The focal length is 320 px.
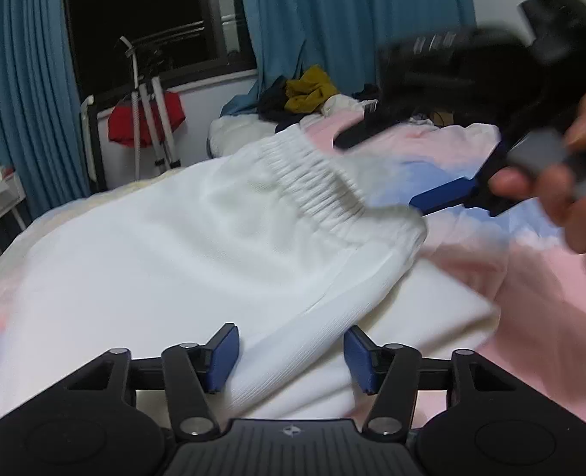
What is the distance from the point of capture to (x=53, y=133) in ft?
4.788

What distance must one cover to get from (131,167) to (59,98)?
2.095 feet

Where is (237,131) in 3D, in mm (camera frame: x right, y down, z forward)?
(-223, -436, 1265)

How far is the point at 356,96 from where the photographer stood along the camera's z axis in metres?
1.448

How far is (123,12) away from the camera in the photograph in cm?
139.0

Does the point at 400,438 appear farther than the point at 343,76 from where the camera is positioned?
No

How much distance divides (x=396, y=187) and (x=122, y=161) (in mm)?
1663

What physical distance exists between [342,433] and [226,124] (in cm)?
142.1

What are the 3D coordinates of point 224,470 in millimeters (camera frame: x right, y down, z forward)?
(-12, 42, 47)

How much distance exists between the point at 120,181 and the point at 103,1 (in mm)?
1177

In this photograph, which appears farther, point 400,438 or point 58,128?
point 58,128

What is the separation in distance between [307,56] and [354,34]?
28.7 cm

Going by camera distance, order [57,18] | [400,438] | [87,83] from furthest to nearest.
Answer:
1. [87,83]
2. [57,18]
3. [400,438]

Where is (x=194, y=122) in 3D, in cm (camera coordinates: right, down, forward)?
(-53.5, -63.6, 164.1)

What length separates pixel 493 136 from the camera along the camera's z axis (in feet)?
2.119

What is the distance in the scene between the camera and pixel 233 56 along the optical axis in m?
1.638

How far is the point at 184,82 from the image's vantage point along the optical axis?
1597mm

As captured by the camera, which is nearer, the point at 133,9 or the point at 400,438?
the point at 400,438

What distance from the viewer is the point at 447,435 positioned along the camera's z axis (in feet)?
0.173

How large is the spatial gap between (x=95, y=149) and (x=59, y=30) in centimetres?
94.8

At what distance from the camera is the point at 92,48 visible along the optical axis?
1441 mm

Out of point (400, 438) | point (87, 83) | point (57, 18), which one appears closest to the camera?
point (400, 438)

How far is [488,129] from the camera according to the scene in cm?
69.0
